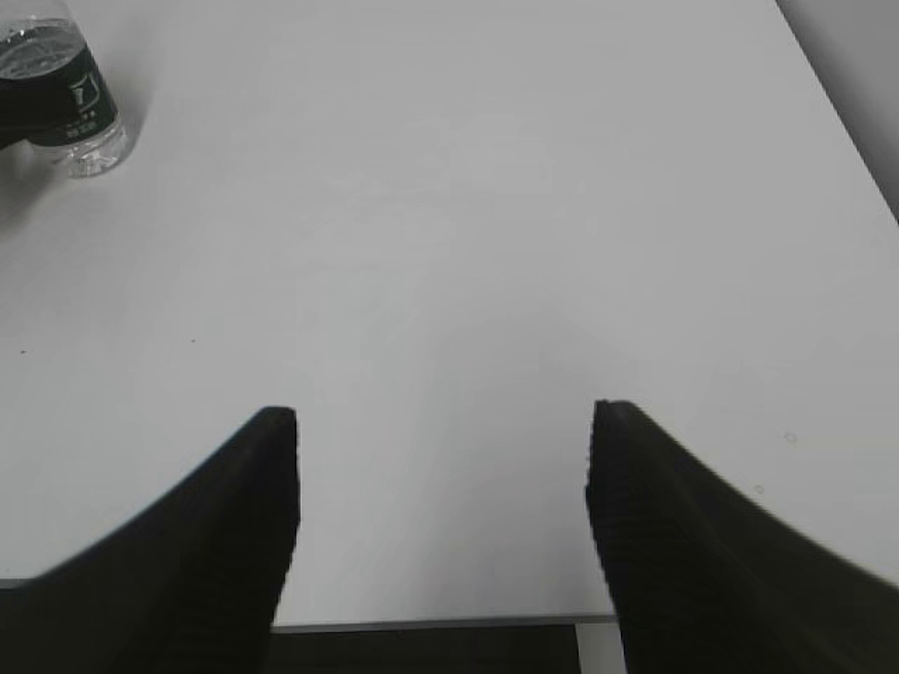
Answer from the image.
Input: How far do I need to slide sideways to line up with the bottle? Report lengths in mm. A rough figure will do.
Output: left: 232 millimetres
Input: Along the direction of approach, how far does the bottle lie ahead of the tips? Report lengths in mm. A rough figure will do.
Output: 348 millimetres
